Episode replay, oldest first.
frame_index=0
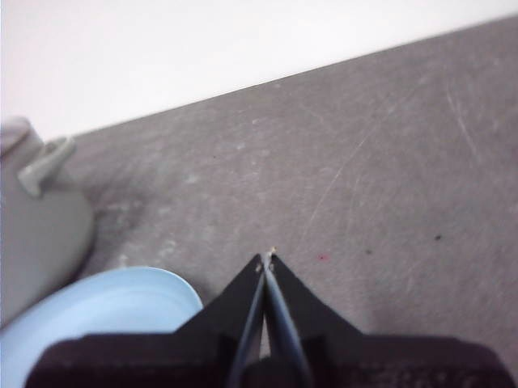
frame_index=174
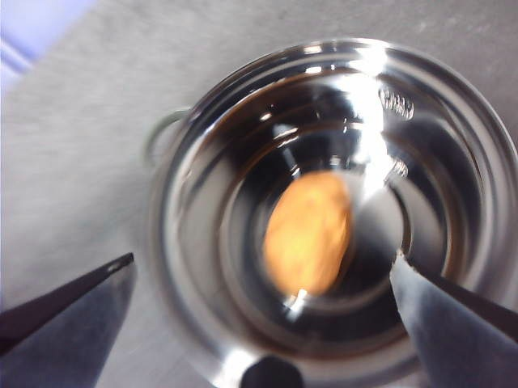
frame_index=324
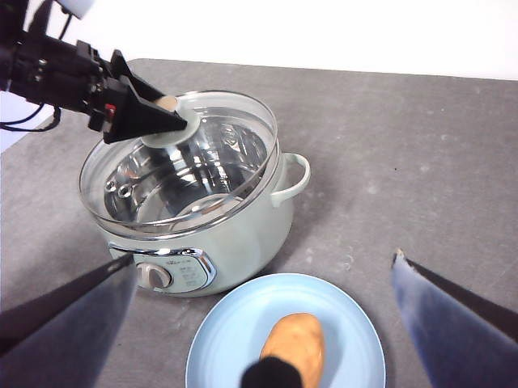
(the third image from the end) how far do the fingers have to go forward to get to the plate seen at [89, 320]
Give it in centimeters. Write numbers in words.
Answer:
thirteen centimetres
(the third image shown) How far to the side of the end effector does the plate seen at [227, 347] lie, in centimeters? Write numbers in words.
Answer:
left: four centimetres
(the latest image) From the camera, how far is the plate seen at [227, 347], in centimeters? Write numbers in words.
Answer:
forty-one centimetres
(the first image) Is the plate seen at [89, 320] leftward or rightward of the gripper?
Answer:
left
